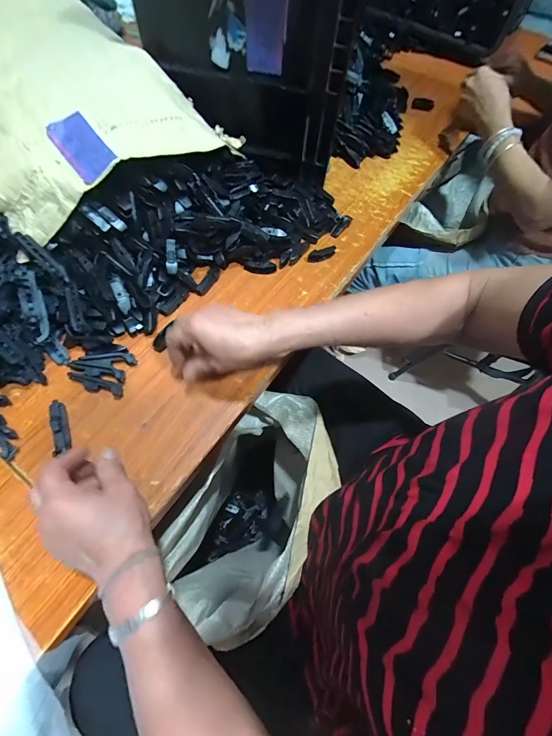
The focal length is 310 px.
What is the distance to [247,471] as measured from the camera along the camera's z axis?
2.740 ft

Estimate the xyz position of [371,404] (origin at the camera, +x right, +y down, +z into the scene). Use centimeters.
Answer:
(16.4, 6.3, 54.0)

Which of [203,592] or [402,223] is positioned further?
[402,223]

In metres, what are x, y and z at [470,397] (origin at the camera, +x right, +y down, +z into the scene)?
(0.658, 0.101, 1.064)

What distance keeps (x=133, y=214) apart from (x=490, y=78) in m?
0.659

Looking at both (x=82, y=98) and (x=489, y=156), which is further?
(x=489, y=156)

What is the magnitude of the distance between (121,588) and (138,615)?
0.075ft

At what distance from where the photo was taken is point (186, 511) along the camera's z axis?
43.6 centimetres

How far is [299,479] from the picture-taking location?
1.900ft

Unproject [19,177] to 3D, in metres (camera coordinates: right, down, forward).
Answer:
(-0.319, -0.236, 0.391)

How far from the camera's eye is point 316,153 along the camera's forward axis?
0.537 m

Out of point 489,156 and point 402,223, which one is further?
point 402,223

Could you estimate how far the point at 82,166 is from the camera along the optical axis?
0.388 meters

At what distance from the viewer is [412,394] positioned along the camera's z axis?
1084mm

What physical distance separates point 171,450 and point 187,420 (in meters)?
0.040

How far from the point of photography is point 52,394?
0.403 m

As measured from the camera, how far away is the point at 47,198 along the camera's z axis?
0.395m

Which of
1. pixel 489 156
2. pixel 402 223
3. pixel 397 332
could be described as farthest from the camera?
pixel 402 223

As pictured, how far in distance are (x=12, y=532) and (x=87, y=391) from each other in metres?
0.167

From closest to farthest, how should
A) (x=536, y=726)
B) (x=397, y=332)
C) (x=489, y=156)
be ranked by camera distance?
(x=536, y=726)
(x=397, y=332)
(x=489, y=156)

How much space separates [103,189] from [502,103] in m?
0.743

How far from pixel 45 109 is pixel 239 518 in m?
0.849

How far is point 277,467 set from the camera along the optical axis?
0.628m
